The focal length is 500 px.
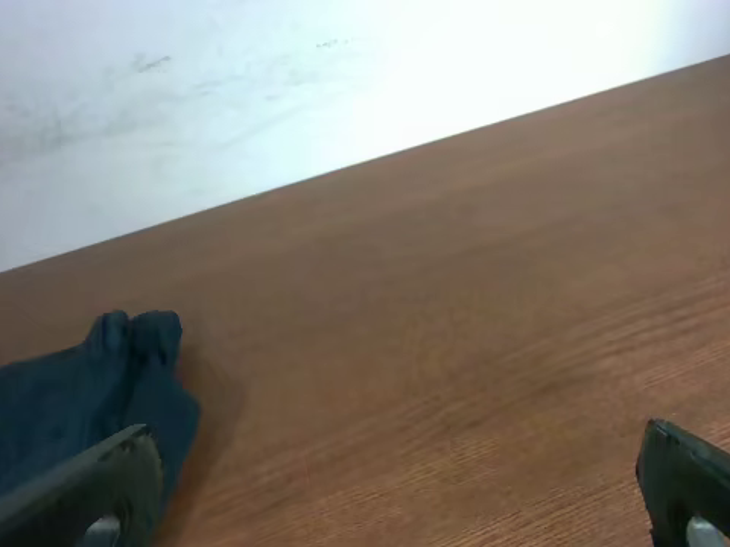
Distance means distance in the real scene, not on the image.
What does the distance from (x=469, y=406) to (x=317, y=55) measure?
0.435 m

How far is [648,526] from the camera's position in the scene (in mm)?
221

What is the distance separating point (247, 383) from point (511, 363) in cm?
18.6

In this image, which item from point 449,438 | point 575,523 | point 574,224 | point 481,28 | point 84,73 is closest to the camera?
point 575,523

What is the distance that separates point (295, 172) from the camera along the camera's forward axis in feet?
2.051

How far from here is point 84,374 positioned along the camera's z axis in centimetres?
35.3

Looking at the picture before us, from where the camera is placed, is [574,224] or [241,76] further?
[241,76]

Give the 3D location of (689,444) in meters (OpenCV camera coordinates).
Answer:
(0.053, 0.028, 0.076)

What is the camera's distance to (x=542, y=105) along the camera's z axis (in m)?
0.659

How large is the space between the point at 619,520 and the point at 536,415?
70mm

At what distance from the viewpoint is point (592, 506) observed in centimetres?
23.5

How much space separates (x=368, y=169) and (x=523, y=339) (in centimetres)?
34.9

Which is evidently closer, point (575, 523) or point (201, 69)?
point (575, 523)

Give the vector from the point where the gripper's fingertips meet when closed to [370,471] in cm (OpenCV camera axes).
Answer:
(-0.3, 7.9, 18.6)

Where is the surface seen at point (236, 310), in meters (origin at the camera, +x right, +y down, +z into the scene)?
(-0.110, 0.032, 0.437)

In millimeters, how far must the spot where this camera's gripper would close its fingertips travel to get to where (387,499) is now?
191

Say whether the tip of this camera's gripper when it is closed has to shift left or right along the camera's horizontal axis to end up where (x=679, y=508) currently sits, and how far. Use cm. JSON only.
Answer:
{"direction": "right", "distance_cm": 4.7}

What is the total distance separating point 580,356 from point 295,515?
7.79 inches

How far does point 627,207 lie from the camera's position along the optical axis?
433 millimetres

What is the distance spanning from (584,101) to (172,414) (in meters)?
0.629

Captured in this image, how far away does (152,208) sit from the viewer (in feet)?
1.985

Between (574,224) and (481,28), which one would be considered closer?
(574,224)

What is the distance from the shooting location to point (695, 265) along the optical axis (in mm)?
353

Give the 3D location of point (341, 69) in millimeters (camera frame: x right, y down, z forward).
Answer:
(-26, -237, 575)

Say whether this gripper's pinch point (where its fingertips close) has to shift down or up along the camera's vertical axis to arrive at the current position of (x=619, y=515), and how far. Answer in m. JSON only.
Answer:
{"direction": "down", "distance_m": 0.084}

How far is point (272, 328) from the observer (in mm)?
404

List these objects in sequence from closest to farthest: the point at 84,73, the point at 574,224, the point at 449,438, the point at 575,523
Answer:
the point at 575,523 < the point at 449,438 < the point at 574,224 < the point at 84,73
